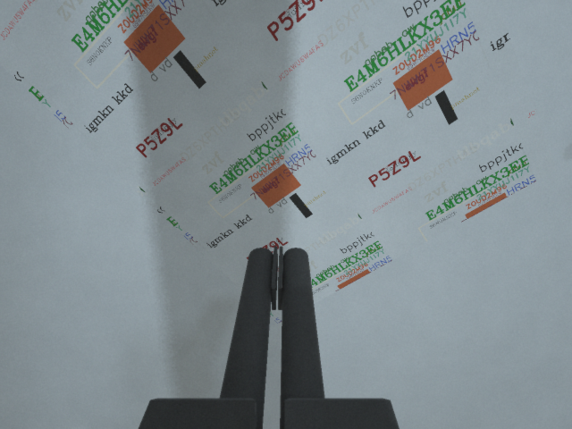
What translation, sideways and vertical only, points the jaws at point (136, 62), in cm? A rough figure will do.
left: 7 cm, then up: 7 cm

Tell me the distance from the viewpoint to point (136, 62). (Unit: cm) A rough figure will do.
around 15 cm

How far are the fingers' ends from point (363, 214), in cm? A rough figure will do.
around 9 cm

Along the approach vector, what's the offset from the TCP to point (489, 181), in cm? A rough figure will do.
around 8 cm

